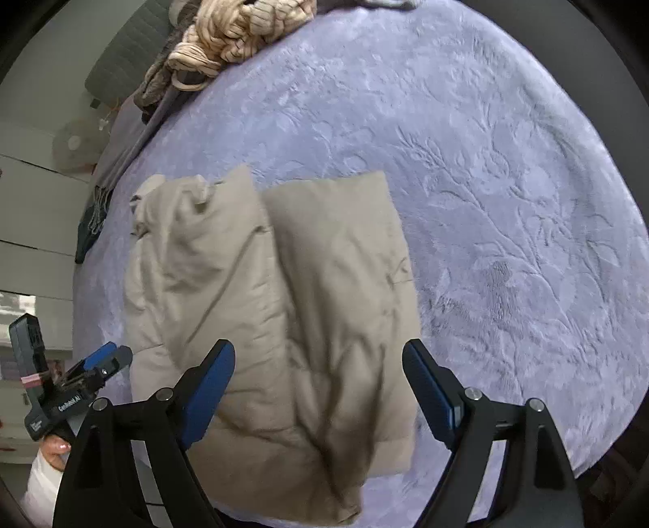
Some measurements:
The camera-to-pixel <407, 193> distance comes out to 7.4 inches.
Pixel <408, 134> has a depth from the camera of 7.4 inches.
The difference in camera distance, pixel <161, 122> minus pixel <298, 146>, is 12.1 inches.
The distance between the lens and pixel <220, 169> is 11.7 inches.
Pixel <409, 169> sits 7.3 inches from the camera.
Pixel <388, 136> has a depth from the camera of 7.7 inches.
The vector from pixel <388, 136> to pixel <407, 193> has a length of 2.4 inches.
